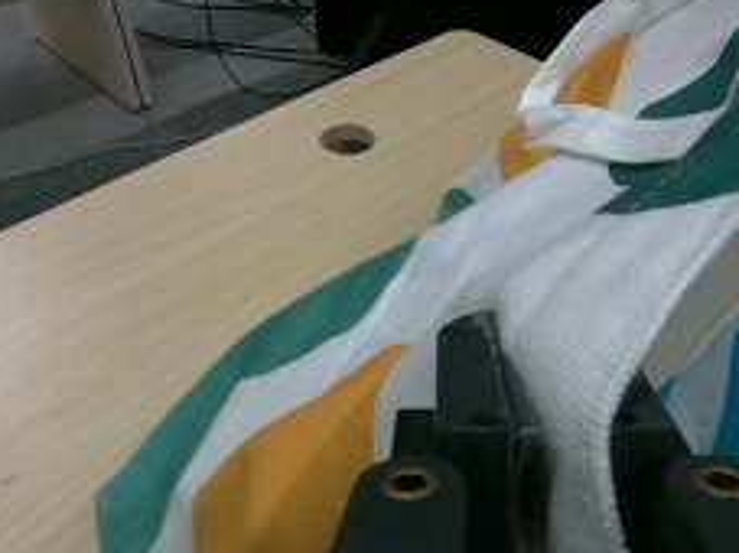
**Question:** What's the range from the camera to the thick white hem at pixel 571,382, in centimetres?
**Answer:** 8.5 centimetres from the camera.

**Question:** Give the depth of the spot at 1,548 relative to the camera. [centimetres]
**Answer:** Looks like 37.9 centimetres.

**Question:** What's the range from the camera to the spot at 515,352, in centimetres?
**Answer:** 10.1 centimetres, roughly.

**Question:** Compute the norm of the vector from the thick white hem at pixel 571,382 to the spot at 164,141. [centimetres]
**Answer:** Close to 188.5 centimetres.

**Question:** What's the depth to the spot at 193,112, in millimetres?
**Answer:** That's 1965 millimetres.

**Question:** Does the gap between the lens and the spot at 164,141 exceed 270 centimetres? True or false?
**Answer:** false

